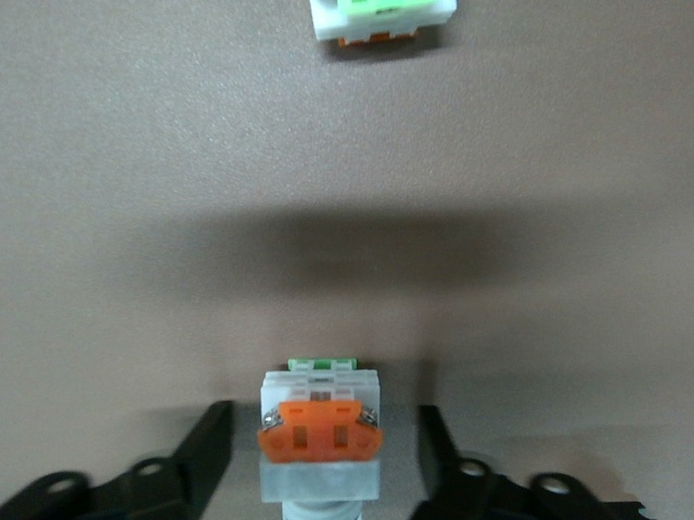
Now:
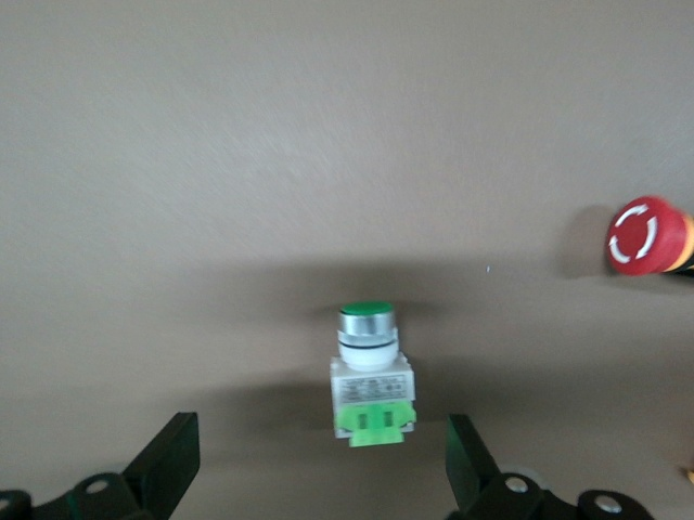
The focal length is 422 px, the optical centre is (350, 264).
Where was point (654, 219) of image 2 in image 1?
out of view
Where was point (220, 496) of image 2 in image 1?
[138, 201]
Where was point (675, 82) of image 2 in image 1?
out of view
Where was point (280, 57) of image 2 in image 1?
out of view
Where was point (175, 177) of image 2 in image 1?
out of view
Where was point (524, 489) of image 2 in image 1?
on the gripper
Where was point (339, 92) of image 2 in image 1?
out of view
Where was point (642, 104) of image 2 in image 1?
out of view
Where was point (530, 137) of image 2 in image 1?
out of view
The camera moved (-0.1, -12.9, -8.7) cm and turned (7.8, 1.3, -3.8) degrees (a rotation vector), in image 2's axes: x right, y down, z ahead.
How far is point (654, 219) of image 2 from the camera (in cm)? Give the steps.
Same point in image 1: out of view, so can't triangulate
Estimated depth: about 19.4 cm
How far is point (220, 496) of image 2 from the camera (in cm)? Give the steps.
Same point in image 1: (138, 201)
Lens distortion: small
With the camera's turn undone = (138, 201) rotated by (-7.8, -1.3, 3.8) degrees = (132, 244)
Shift in y = 244 - 496 = -252 px
Pixels from centre = 244 - 264 = -20 px
Depth = (focal length * move down - pixels from centre * move ahead) / shift = (422 * (-12.9) - (-20) * (-8.7)) / (-252) = (-5443.8 - 174) / (-252) = -5617.8 / (-252) = 22.3 cm
